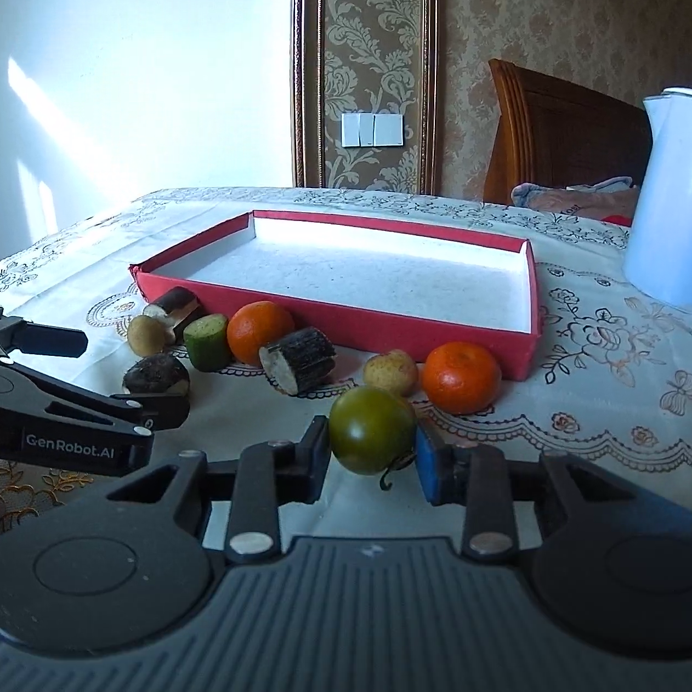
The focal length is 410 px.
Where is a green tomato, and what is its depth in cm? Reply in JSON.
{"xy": [372, 425], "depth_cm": 13.2}
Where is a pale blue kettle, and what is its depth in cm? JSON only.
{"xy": [689, 250], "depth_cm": 32.0}
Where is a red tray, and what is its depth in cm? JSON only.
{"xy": [378, 284], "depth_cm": 35.8}
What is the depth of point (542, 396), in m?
0.233
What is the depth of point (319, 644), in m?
0.037
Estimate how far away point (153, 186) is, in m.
0.885
